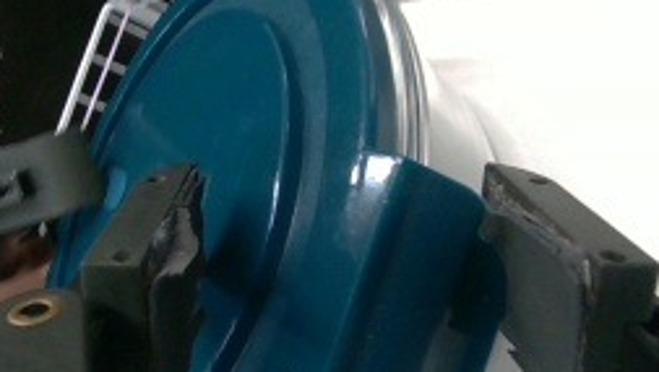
- distance the spot at (x=19, y=113) and the spot at (x=240, y=261)
Report lengths in inches. A rough figure will do. Digits only.
= 46
- How far is the spot at (x=522, y=204) to the spot at (x=550, y=48), in inches? A rough figure will do. Digits only.
= 3
- Give me the depth of the spot at (x=550, y=48). Report lengths in inches. A rough figure will do. Digits only.
= 6
- Measure how far the spot at (x=194, y=66) and the spot at (x=642, y=326) are from each other. Report lengths in inches. A rough figure will do. Digits only.
= 4
- Estimate depth: the spot at (x=642, y=326). Report lengths in inches. A rough figure will do. Digits only.
= 3
- Between the spot at (x=522, y=204) and the spot at (x=194, y=66), what's closest to the camera?
= spot at (x=522, y=204)
- Where along the depth axis is the spot at (x=235, y=9), counting from the camera, in inches? A rough figure will do. Digits only.
= 5
